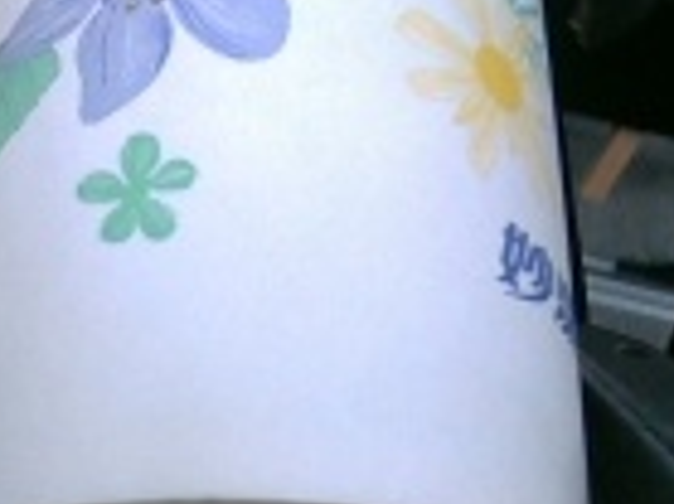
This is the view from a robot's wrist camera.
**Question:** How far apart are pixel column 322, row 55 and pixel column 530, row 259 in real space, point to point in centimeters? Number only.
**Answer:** 1.9

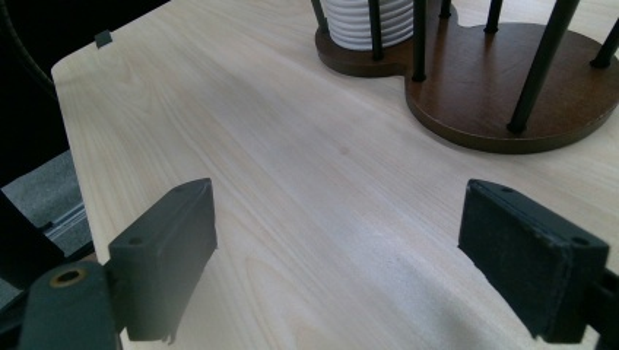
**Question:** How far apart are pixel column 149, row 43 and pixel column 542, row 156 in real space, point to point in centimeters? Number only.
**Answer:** 39.6

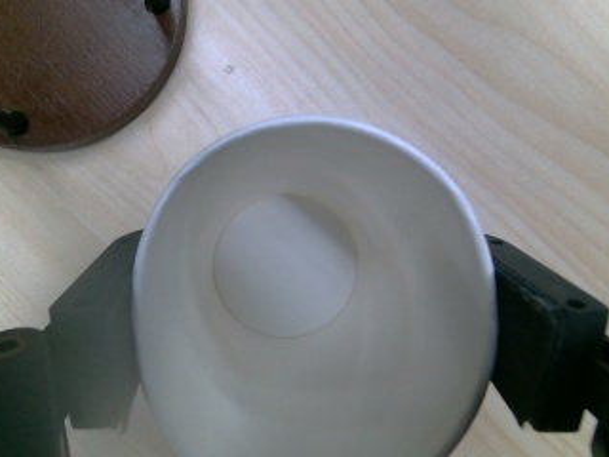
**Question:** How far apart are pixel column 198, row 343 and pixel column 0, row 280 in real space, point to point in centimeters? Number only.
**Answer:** 10.2

